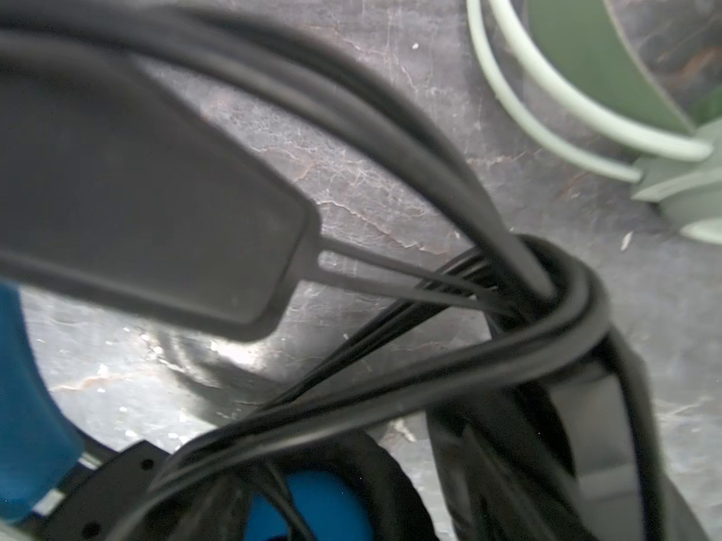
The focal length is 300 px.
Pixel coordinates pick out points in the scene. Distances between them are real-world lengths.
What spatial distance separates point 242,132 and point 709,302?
0.259 meters

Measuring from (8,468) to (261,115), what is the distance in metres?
0.156

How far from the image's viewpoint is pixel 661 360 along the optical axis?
0.166 meters

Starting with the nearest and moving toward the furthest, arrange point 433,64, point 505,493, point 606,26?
1. point 505,493
2. point 606,26
3. point 433,64

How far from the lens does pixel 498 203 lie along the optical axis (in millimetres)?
155

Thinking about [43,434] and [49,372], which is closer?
[43,434]

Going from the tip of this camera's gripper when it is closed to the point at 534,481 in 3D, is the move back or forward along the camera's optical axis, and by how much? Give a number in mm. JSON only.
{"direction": "back", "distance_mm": 27}

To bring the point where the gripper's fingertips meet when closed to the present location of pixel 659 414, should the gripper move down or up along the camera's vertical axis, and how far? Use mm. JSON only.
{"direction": "down", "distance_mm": 25}

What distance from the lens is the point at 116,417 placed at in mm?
156

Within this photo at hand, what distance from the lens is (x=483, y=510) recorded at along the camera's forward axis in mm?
80

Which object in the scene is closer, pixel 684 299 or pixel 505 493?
pixel 505 493

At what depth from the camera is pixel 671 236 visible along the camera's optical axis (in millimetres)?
161

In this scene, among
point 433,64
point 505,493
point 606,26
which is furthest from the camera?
point 433,64

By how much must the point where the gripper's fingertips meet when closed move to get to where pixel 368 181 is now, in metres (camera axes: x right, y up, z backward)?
(0.006, 0.092, -0.057)

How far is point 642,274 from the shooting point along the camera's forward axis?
162mm

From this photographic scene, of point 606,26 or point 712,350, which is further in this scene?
point 712,350

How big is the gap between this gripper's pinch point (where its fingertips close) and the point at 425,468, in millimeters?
96

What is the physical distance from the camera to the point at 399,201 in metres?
0.153

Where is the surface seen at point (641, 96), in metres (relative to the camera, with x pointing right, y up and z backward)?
(0.101, 0.059, -0.109)

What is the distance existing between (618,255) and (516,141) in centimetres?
7.9

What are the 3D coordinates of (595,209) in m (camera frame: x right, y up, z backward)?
(0.122, 0.030, -0.158)

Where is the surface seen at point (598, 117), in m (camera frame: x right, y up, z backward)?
(0.084, 0.051, -0.108)

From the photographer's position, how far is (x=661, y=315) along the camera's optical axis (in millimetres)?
164

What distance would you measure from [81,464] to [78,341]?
5.9cm

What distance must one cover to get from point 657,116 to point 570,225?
5.7 centimetres

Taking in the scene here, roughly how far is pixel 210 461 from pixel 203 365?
10.2cm

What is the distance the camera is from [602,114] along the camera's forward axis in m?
0.107
